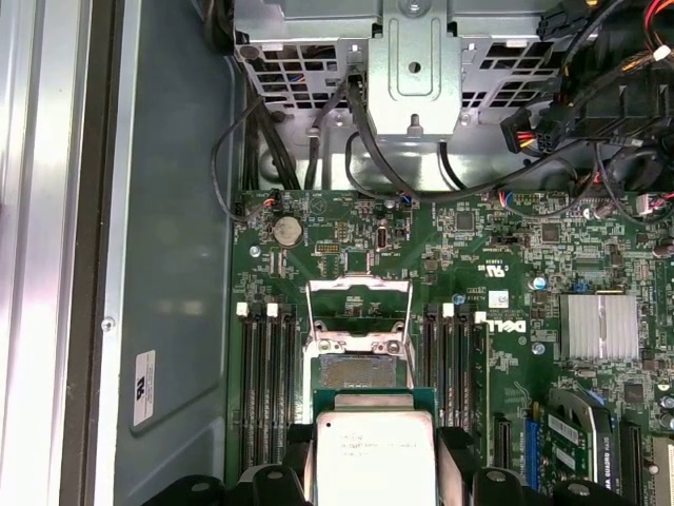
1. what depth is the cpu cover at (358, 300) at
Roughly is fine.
29 centimetres
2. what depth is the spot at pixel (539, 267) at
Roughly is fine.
28 centimetres
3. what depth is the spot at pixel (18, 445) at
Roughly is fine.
32 centimetres
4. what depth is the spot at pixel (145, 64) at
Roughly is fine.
16 centimetres
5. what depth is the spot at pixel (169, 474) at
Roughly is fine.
21 centimetres
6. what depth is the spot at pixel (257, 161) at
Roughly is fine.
32 centimetres
